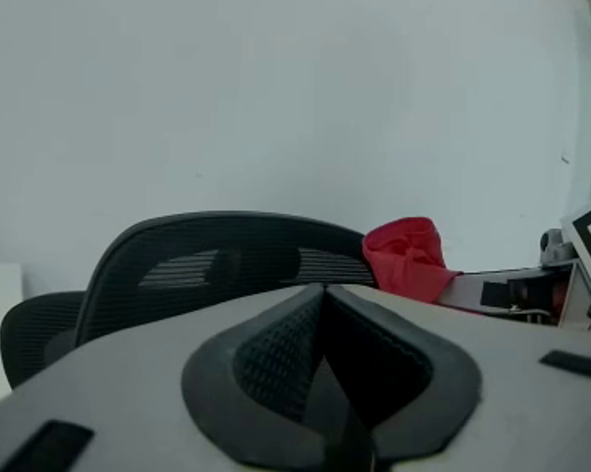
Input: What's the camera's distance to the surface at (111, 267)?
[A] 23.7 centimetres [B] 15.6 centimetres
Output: [B]
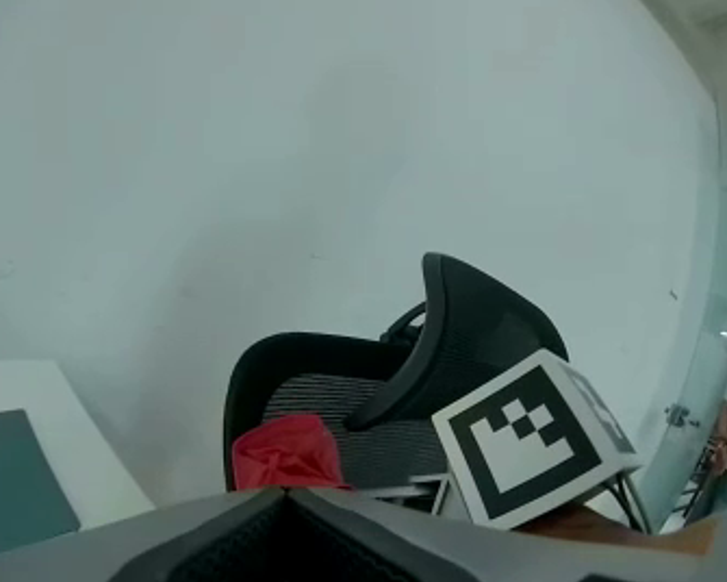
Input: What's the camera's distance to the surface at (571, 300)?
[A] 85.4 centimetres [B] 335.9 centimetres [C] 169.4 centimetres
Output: [A]
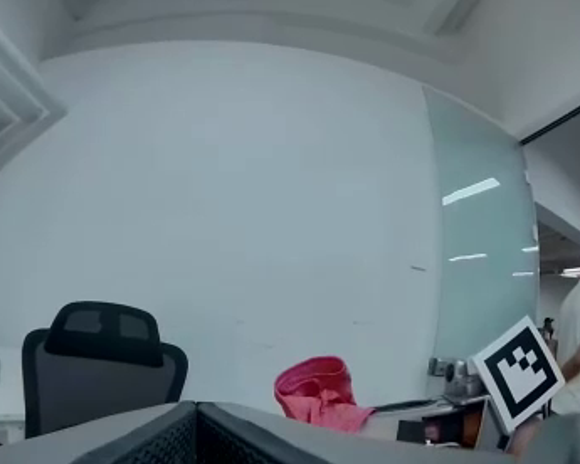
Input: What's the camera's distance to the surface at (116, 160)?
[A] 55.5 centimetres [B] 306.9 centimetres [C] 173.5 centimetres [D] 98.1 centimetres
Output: [D]
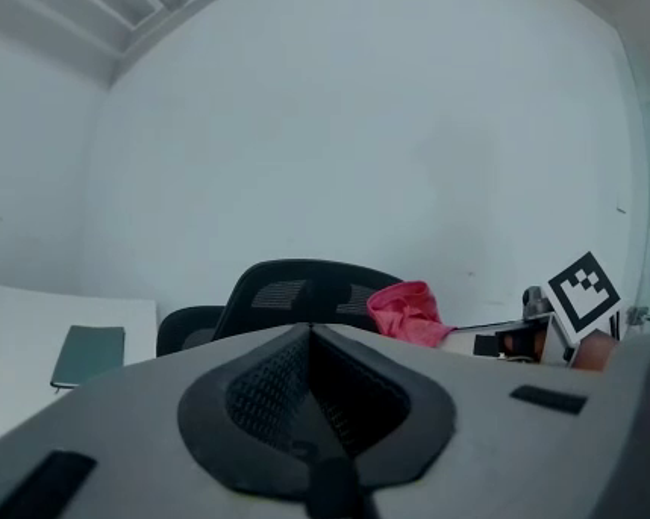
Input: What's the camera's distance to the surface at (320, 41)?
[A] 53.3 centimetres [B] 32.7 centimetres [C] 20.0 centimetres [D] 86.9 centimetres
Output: [A]
